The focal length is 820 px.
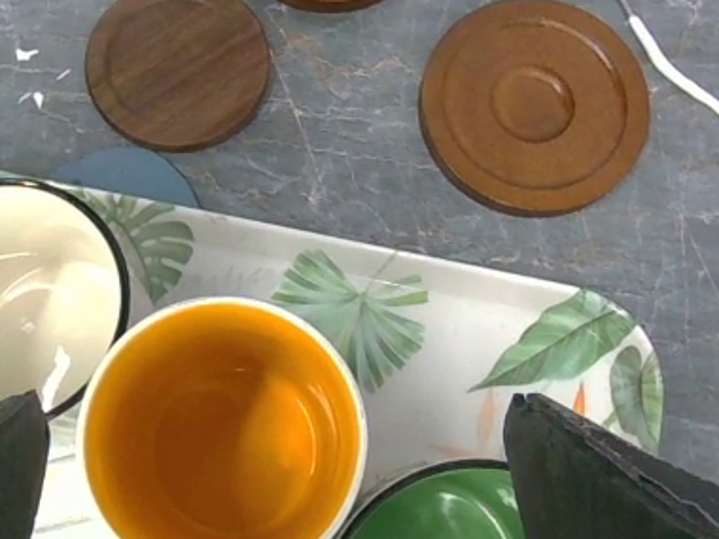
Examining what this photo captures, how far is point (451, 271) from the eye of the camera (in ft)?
1.241

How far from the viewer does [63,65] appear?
398 mm

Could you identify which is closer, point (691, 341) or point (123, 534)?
point (123, 534)

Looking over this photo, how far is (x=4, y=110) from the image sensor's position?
38.9 cm

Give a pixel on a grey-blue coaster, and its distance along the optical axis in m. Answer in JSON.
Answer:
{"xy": [127, 174], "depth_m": 0.386}

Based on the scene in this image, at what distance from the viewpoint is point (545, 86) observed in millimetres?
412

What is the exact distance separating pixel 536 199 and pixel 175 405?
0.192 m

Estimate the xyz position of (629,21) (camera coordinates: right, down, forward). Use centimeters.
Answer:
(13.4, -12.4, 43.2)

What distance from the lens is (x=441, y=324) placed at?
0.380m

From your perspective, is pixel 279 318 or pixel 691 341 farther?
pixel 691 341

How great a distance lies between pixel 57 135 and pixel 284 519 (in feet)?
0.697

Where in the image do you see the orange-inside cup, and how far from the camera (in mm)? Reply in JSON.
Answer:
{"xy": [222, 439], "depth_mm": 347}

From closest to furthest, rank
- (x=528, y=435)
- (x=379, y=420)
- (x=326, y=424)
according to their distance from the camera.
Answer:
(x=528, y=435)
(x=326, y=424)
(x=379, y=420)

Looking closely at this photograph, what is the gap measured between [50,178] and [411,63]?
18.5 cm

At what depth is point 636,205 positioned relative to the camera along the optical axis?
408mm

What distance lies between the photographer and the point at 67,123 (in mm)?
391

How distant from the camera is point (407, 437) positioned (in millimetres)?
368

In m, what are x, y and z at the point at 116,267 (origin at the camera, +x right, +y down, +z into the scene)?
(-0.082, -0.001, 0.270)

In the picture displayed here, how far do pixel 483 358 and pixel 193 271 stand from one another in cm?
13.9

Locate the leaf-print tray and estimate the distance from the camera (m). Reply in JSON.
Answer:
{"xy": [619, 354], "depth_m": 0.382}
